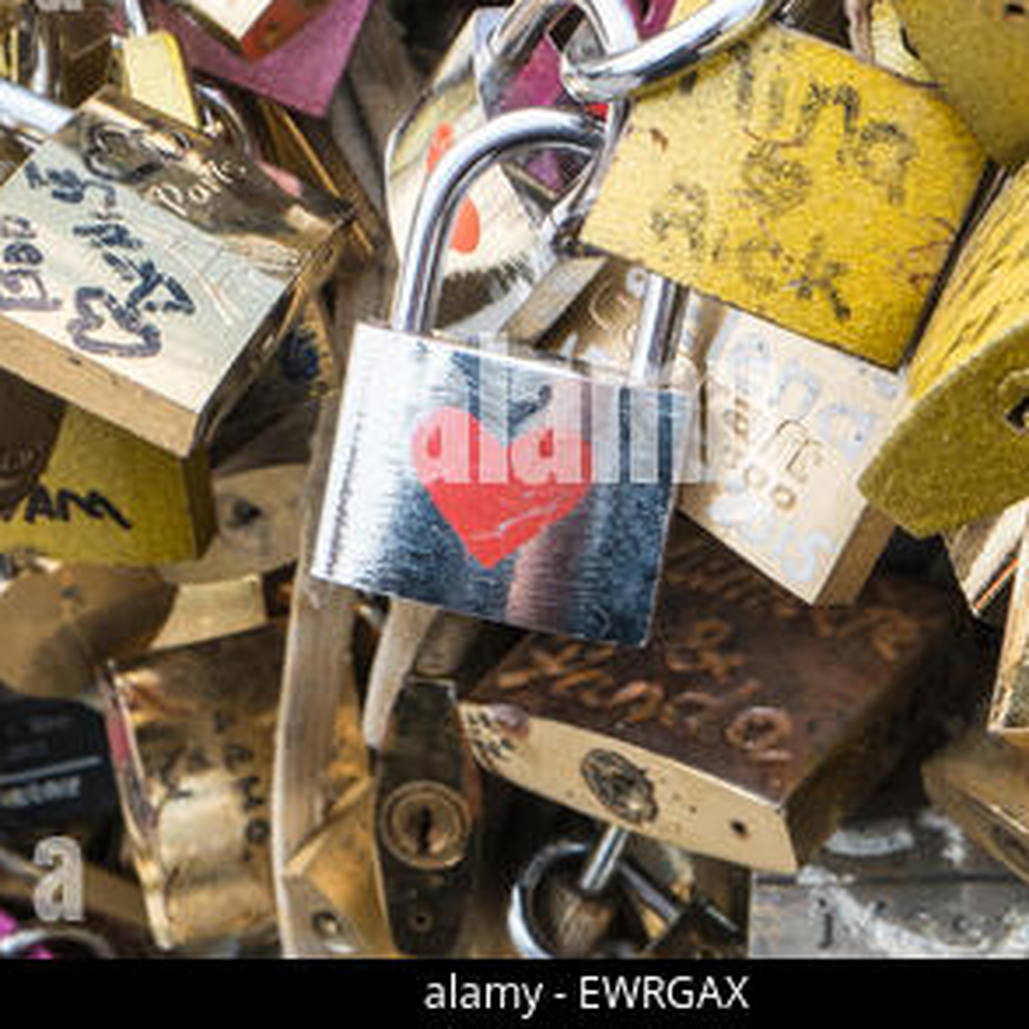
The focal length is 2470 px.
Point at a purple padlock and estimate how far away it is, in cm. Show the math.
Location: (299, 54)
Edges: (194, 68), (362, 26)
Size in pixels = sqrt((362 - 194)**2 + (68 - 26)**2) = 173 px
True size ~ 2.6 cm
Distance = focal length * true size / size in pixels = 2470 * 2.6 / 173 = 37.1 cm
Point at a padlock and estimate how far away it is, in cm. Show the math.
Location: (502, 449)
Edges: (460, 148), (530, 624)
Size in pixels = sqrt((530 - 460)**2 + (624 - 148)**2) = 481 px
True size ~ 6.3 cm
Distance = focal length * true size / size in pixels = 2470 * 6.3 / 481 = 32.4 cm
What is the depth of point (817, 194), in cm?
30.2
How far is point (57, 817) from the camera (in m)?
0.470
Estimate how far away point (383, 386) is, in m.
0.324
